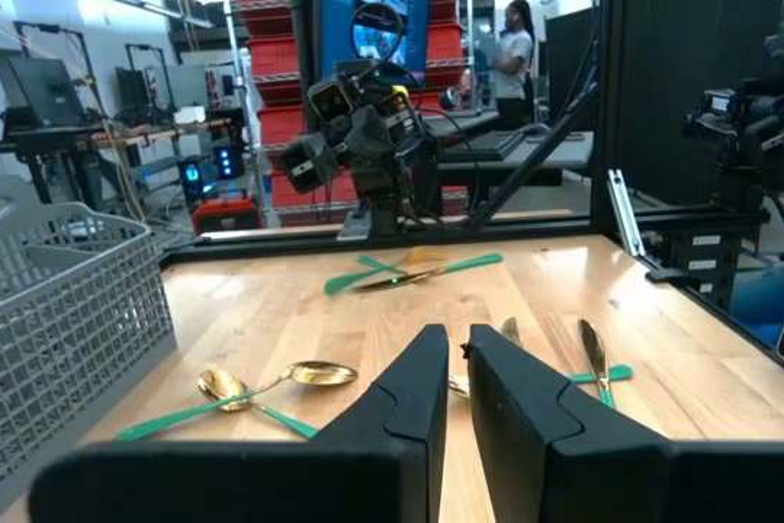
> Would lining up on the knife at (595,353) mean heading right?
Yes.
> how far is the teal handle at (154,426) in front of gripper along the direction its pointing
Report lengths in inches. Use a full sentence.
Projected onto the approach axis, the distance from the fingertips to the teal handle at (154,426) comes to 8.6 in.
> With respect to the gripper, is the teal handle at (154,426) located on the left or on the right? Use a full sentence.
The lateral correction needed for the teal handle at (154,426) is to the left.
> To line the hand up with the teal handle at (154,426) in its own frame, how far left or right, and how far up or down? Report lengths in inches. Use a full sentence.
The alignment correction needed for the teal handle at (154,426) in the gripper frame is 9.0 in to the left and 7.9 in down.
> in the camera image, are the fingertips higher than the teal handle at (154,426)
Yes.
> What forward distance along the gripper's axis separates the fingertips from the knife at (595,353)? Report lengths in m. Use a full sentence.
Depth-wise, along the approach, the knife at (595,353) lies in front of the fingers by 0.290 m.
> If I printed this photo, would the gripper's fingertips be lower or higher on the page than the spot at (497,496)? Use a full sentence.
In the photo, the gripper's fingertips appear higher than the spot at (497,496).
